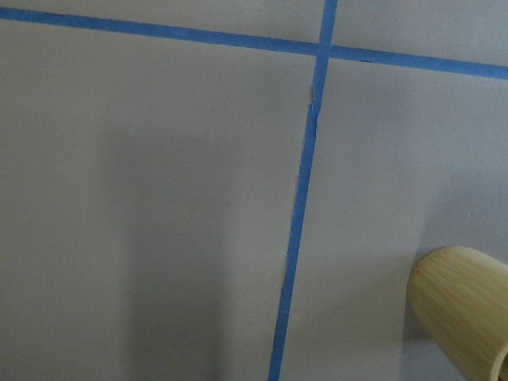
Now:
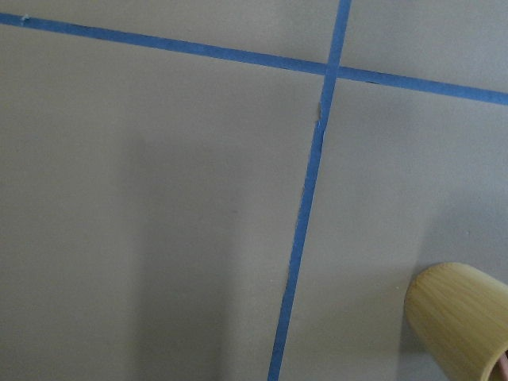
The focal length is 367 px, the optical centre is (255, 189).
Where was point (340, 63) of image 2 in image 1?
[332, 42]
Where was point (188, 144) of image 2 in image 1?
[175, 135]
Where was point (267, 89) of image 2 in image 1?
[255, 73]
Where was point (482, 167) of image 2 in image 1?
[484, 145]
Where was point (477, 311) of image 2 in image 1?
[484, 298]
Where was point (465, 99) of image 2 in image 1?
[464, 75]
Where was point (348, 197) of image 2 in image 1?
[346, 183]
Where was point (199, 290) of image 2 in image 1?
[195, 286]
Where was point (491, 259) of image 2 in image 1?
[495, 241]
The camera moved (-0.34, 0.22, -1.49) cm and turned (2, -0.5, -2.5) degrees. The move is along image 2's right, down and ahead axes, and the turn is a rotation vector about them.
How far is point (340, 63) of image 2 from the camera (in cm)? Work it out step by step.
Same point in image 1: (332, 42)
Lens distortion: small
Without the rotation = (332, 42) rotated by (-2, 0.5, 2.5) degrees = (340, 60)
Parallax in y = 60 - 63 = -3 px, too small to triangulate
Estimated depth ≈ 32.2 cm
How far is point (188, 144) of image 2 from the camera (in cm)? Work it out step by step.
Same point in image 1: (175, 135)
Lens distortion: small
Without the rotation = (175, 135) rotated by (-2, 0.5, 2.5) degrees = (181, 145)
Parallax in x = 181 - 188 = -7 px, too small to triangulate
Estimated depth ≈ 33.4 cm
